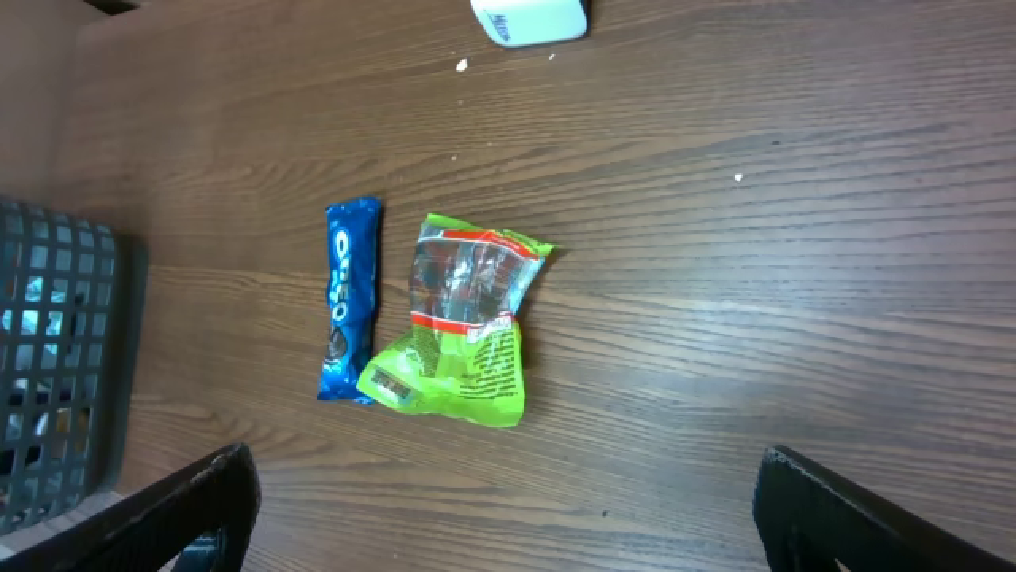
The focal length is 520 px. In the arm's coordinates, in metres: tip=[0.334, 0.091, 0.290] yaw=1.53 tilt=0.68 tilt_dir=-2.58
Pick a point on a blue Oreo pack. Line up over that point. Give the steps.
Blue Oreo pack: pixel (351, 216)
Going straight down, the gripper lands at: (682, 378)
Gap right in the picture ≈ -0.291 m
Gap up in the picture ≈ 0.142 m
Picture right, in the arm's axes = (cos(yaw), sin(yaw)) = (cos(1.53), sin(1.53)) = (0.041, 0.999)
Picture up, in the arm's axes = (-sin(yaw), cos(yaw)) = (-0.999, 0.041)
Move = gap right * picture right + gap up * picture up = -0.291 * (0.041, 0.999) + 0.142 * (-0.999, 0.041) = (-0.154, -0.285) m
Target = tip + move = (0.334, 0.091) + (-0.154, -0.285) = (0.180, -0.194) m
Distance to move = sqrt((-0.154)^2 + (-0.285)^2) = 0.324 m
Lined up to begin with (within 0.02 m)? 0.324 >= 0.02, so no
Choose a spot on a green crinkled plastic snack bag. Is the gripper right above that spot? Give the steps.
Green crinkled plastic snack bag: pixel (446, 372)
Going straight down, the gripper lands at: (682, 378)
Gap right in the picture ≈ -0.169 m
Gap up in the picture ≈ 0.001 m
Picture right, in the arm's axes = (cos(yaw), sin(yaw)) = (cos(1.53), sin(1.53)) = (0.041, 0.999)
Picture up, in the arm's axes = (-sin(yaw), cos(yaw)) = (-0.999, 0.041)
Move = gap right * picture right + gap up * picture up = -0.169 * (0.041, 0.999) + 0.001 * (-0.999, 0.041) = (-0.008, -0.169) m
Target = tip + move = (0.334, 0.091) + (-0.008, -0.169) = (0.326, -0.078) m
Distance to move = sqrt((-0.008)^2 + (-0.169)^2) = 0.169 m
Lined up (within 0.02 m)? 0.169 >= 0.02, so no
